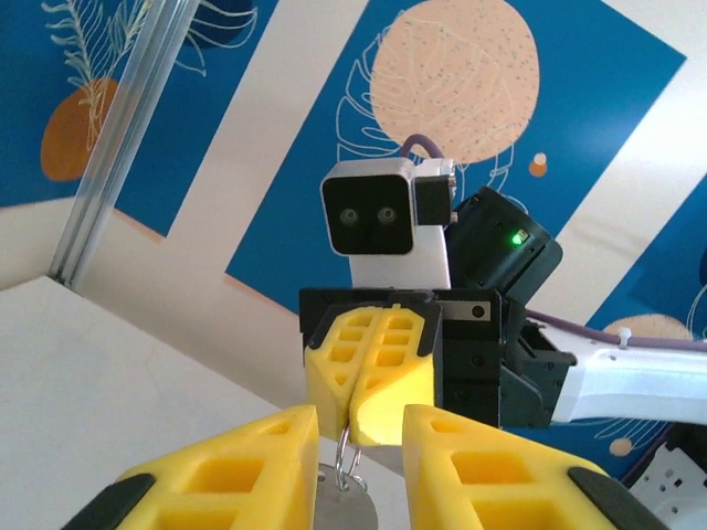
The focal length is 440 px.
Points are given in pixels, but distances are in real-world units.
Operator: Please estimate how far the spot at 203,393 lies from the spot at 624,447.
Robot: 707 mm
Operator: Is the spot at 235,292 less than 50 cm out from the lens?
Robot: nope
